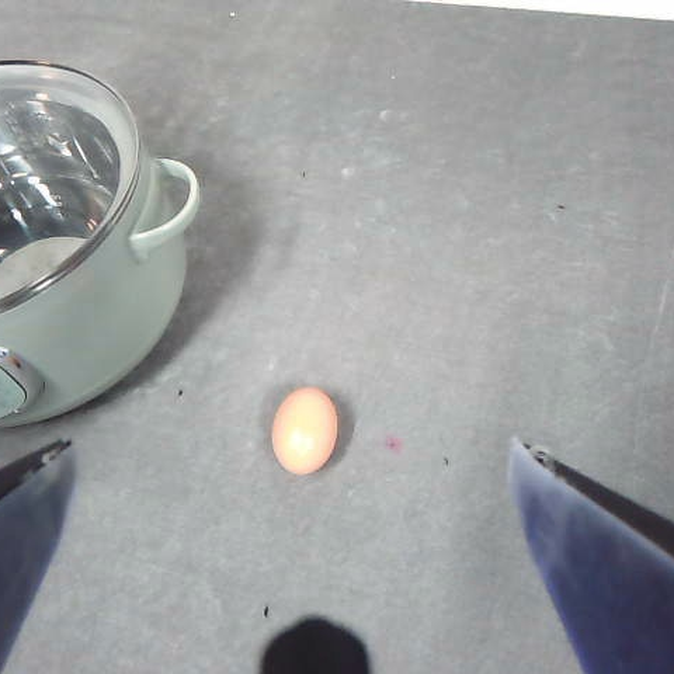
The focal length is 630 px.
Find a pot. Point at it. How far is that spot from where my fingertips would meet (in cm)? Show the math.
Where the fingertips would meet: at (307, 456), depth ≈ 13.4 cm
Pot: at (87, 323), depth ≈ 39.0 cm
Forward = object depth - fingertip depth = 39.0 - 13.4 = 25.6 cm
Right of the fingertips ≈ -13.5 cm
Down from the fingertips ≈ -3.3 cm
Straight-line distance = √(forward² + right² + down²) = √(25.6² + (-13.5)² + (-3.3)²) = 29.1 cm
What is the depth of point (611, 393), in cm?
43.6
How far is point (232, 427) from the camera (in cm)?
44.7
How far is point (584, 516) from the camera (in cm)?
10.6
